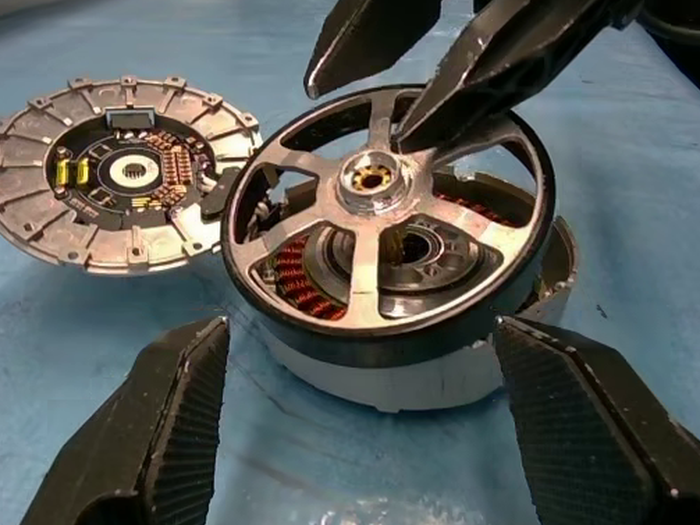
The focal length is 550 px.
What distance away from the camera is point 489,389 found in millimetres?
142

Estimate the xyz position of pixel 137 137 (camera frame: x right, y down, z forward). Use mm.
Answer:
(-77, -45, 196)

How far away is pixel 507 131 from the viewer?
0.454ft

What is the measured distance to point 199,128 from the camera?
199 millimetres

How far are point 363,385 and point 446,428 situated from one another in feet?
0.089

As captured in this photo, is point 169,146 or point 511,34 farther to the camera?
point 169,146

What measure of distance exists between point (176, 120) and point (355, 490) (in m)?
0.145

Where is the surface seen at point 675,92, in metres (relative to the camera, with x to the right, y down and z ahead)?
(0.203, -0.106, 0.357)

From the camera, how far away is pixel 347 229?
0.139 m

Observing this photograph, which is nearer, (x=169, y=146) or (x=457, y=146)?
(x=457, y=146)

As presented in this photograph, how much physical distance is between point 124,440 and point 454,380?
8.8cm

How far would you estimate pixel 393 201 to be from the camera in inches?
5.44

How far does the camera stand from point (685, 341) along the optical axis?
0.563ft

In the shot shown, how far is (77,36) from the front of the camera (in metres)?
0.501

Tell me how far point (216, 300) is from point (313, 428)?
0.067 m

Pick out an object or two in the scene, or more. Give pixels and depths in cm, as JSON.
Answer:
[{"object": "lid", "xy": [121, 178], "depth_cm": 18.2}, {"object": "motor housing", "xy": [426, 373], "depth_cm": 13.1}, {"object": "spoked rotor", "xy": [370, 178], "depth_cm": 14.3}]

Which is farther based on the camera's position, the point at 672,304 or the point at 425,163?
the point at 672,304

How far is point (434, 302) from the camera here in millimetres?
142
